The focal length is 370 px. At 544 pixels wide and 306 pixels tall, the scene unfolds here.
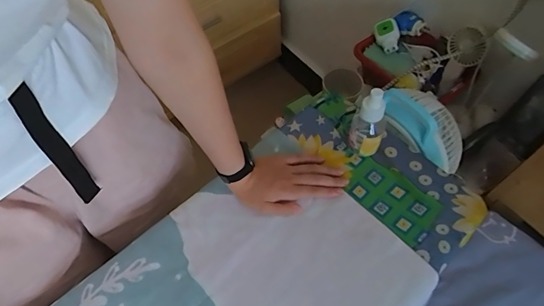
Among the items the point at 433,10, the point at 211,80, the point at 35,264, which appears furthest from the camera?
the point at 433,10

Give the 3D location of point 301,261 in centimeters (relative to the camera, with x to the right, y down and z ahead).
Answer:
(3.7, 13.3, 44.8)

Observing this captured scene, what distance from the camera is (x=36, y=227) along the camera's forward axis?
1.425 feet

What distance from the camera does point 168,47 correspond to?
32.7cm

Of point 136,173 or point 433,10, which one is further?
point 433,10

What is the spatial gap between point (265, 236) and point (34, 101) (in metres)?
0.30

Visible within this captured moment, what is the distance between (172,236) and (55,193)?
155 mm

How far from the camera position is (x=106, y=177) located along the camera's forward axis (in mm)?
471

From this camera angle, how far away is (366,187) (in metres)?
0.52

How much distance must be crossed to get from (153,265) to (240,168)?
0.561ft

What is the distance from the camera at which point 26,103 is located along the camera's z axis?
0.34 m

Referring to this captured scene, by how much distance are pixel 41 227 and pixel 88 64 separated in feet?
0.68

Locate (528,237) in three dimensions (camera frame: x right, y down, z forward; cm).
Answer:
(46.1, 15.1, 65.5)

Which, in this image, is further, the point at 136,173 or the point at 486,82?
the point at 486,82

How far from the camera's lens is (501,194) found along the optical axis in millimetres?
679

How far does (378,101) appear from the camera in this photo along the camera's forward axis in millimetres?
463

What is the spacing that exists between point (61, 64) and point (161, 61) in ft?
0.37

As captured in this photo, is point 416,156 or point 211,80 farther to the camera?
point 416,156

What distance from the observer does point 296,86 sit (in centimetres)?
150.8

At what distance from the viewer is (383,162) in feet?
1.79

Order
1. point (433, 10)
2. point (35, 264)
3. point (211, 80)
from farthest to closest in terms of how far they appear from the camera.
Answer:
1. point (433, 10)
2. point (35, 264)
3. point (211, 80)

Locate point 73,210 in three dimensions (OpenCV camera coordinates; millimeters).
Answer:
(-266, 77, 490)

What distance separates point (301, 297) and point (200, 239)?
15.5 cm
